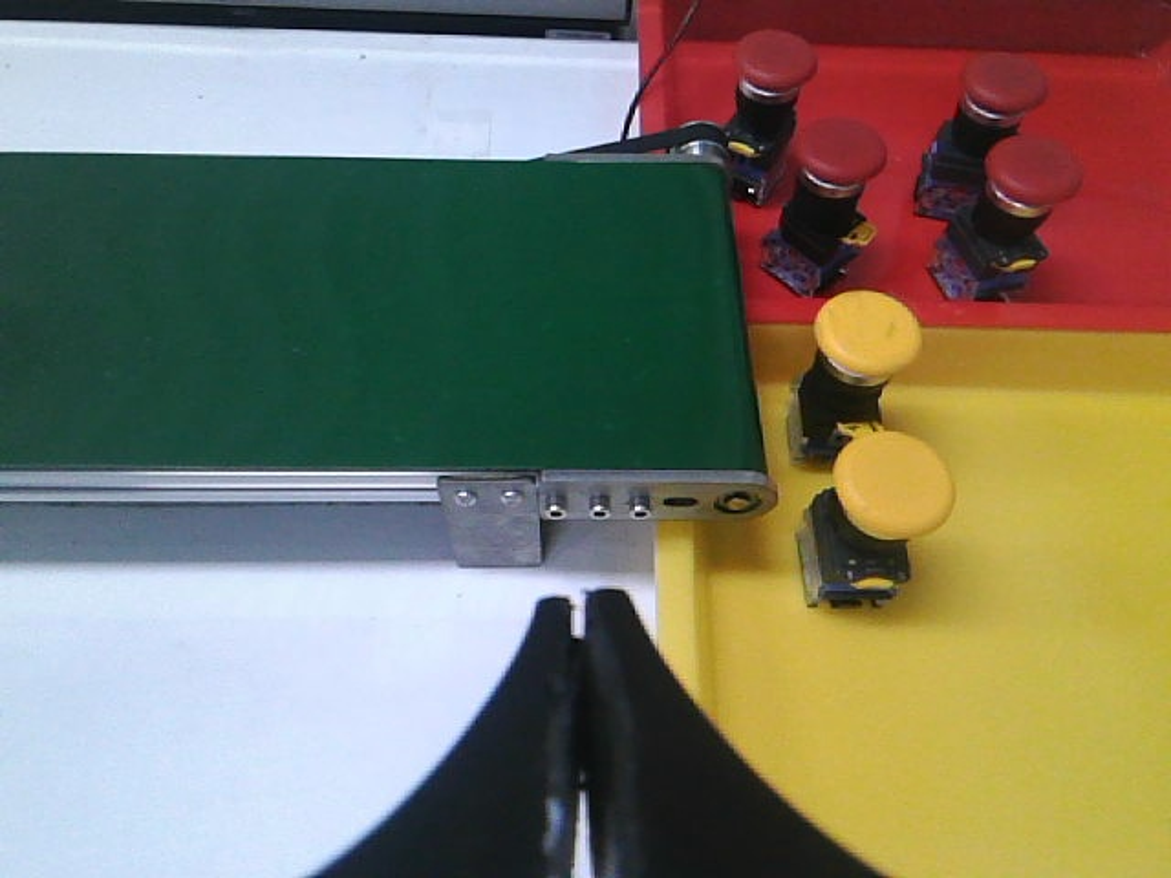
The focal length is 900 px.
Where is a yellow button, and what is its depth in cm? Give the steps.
Location: (897, 492)
Edge pixels: (874, 434), (914, 535)
Apparent size = √((914 - 874)² + (535 - 434)²) = 109 px
True size ≈ 3.5 cm
Distance from the camera = focal length · true size / apparent size = 900 · 3.5 / 109 = 28.9 cm
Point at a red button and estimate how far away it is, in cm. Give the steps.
Location: (778, 63)
Edge pixels: (738, 61), (816, 61)
Apparent size = 816 - 738 = 78 px
True size ≈ 3.5 cm
Distance from the camera = focal length · true size / apparent size = 900 · 3.5 / 78 = 40.4 cm
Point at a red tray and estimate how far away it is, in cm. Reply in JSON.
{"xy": [1104, 278], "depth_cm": 44.1}
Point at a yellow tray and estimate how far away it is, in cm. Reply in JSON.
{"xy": [974, 727], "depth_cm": 32.2}
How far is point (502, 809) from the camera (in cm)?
6.9
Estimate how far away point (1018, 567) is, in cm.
35.5
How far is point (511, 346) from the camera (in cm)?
32.6
